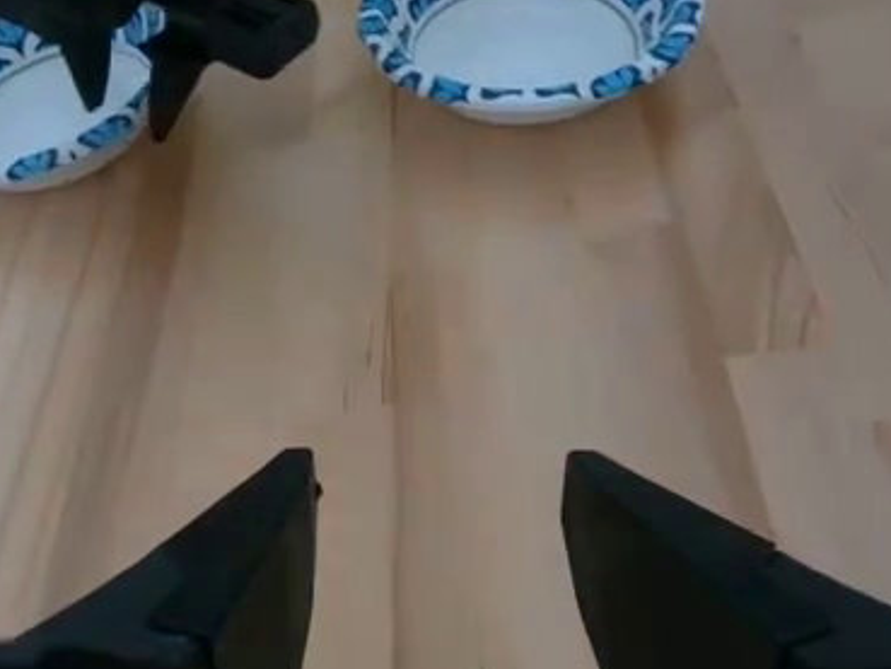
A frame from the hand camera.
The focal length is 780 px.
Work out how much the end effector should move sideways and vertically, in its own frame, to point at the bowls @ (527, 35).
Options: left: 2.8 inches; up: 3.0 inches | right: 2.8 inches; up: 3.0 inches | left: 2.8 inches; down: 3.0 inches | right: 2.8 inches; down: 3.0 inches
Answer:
right: 2.8 inches; up: 3.0 inches
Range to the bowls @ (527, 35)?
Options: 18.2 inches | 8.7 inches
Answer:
18.2 inches
